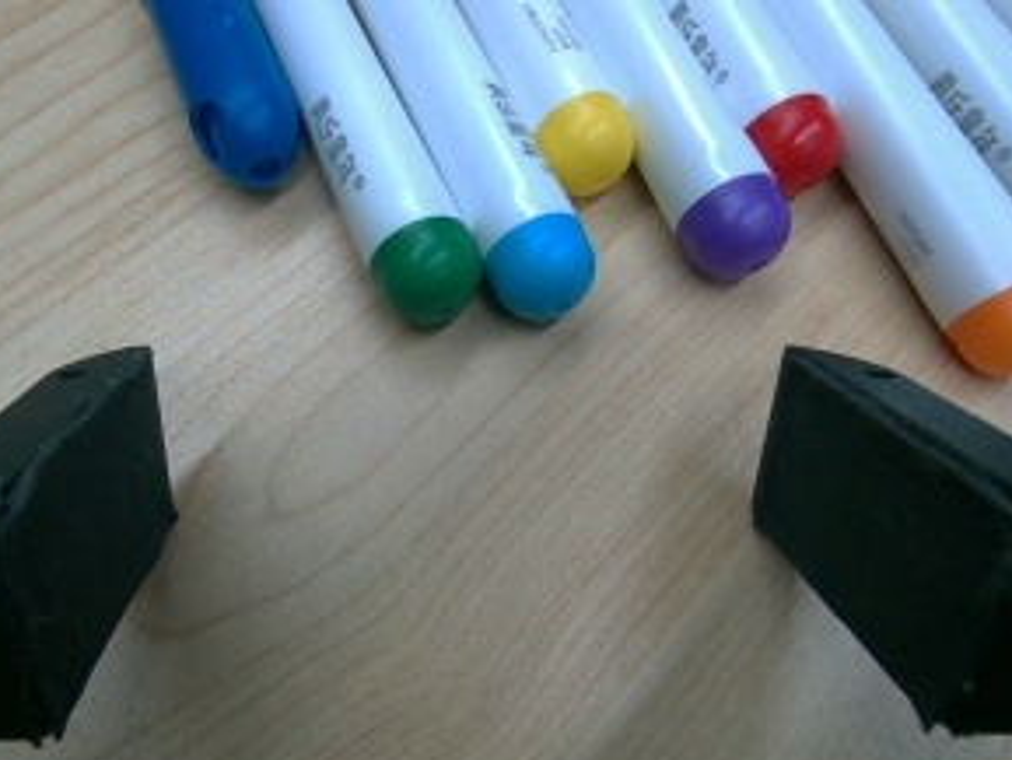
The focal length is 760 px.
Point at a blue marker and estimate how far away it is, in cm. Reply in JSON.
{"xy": [218, 47], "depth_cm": 11.5}
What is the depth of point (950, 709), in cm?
6.8
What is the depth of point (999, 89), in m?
0.114
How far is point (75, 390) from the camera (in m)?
0.079
